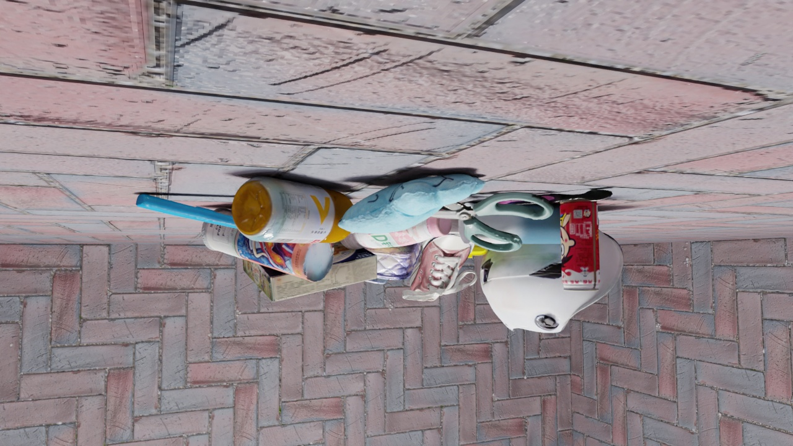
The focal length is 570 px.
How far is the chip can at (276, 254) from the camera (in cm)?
86.8
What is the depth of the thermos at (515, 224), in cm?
88.5
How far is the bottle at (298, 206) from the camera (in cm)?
65.0
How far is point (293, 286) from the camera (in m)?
0.94
